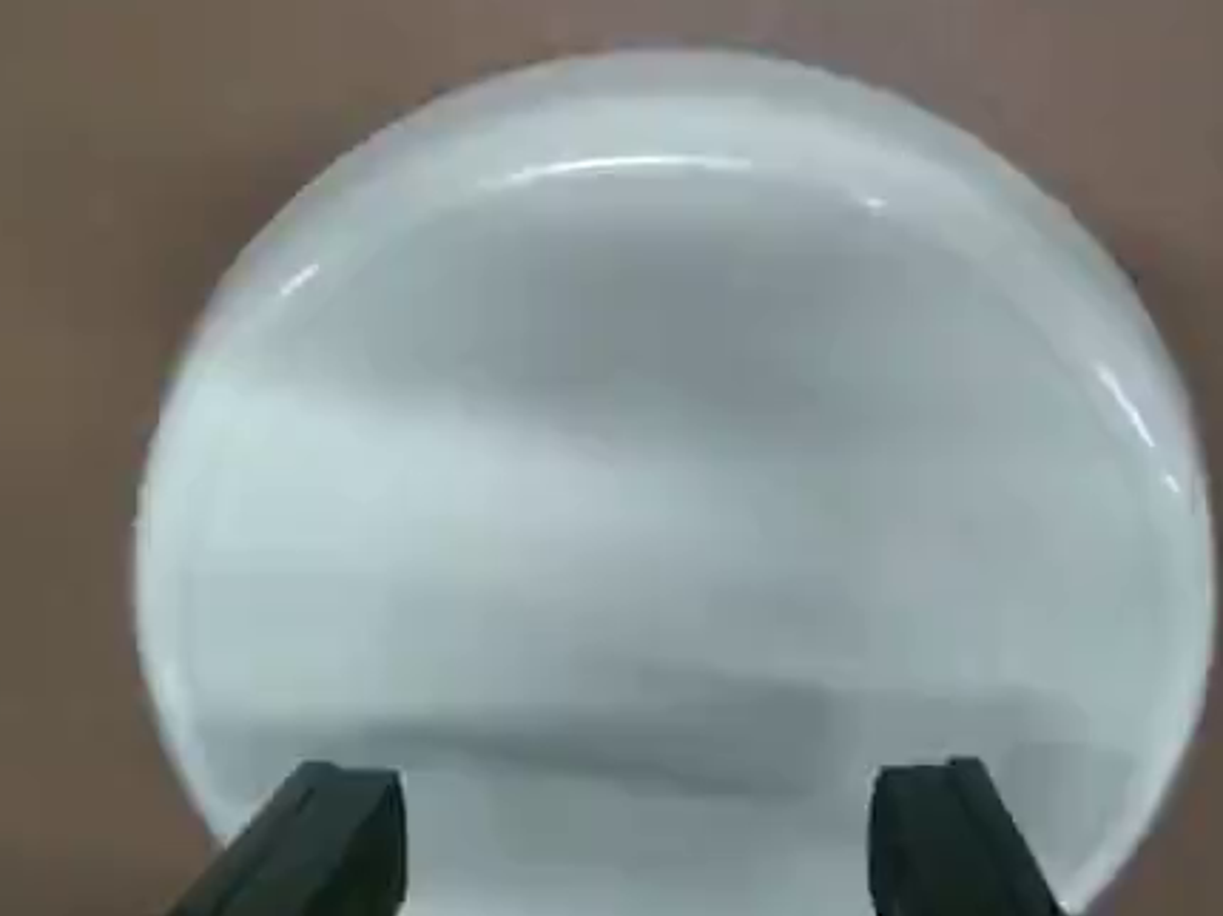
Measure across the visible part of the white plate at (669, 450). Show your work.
Physical size ≈ 16.4 cm
Opposite edges: (137, 563), (1210, 563)
Size in the image = 1210 − 137 = 1073 px
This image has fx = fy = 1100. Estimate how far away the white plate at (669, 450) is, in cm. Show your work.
Depth = focal length × physical size / size in the image = 1100 × 16.4 / 1073 = 16.8 cm
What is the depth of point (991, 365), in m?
0.155
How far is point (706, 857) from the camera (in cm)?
17.9
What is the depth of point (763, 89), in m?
0.152
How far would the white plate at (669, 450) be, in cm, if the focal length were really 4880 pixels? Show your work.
Depth = focal length × physical size / size in the image = 4880 × 16.4 / 1073 = 74.6 cm
